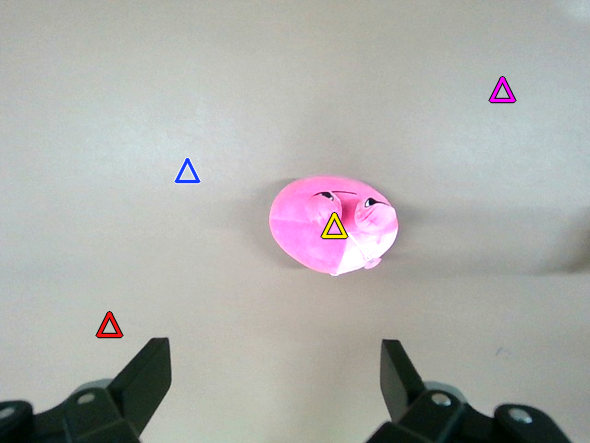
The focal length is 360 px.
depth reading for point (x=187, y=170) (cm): 59.9
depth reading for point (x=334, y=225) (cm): 43.0
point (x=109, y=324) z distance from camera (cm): 63.7
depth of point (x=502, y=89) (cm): 58.6
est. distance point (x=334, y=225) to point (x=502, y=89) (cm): 40.2
